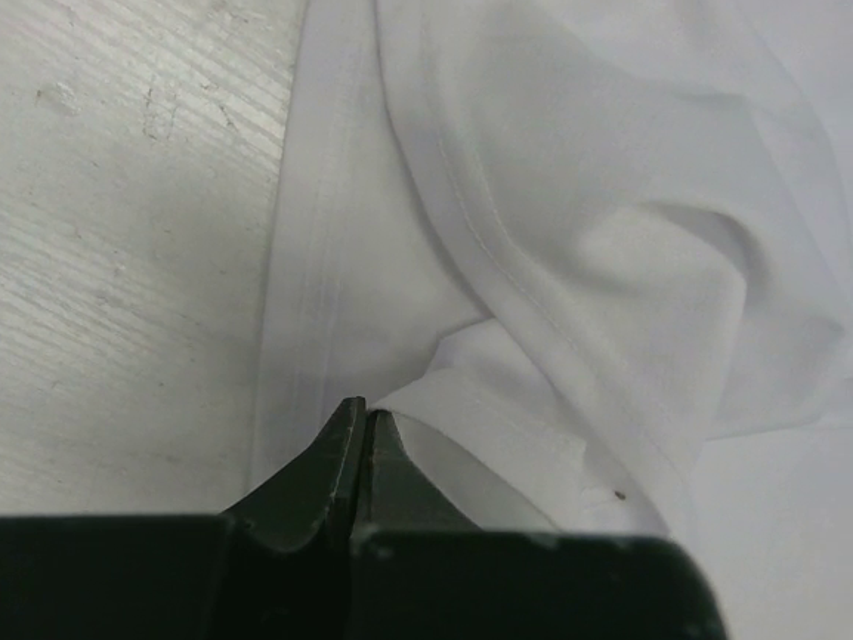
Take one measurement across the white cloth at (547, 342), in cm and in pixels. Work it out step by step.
True size ~ 16.1 cm
Edges: (263, 342), (852, 342)
Size in pixels = 852 - 263 = 589 px
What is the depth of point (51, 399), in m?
0.147
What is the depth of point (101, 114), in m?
0.133
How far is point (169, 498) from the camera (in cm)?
16.2
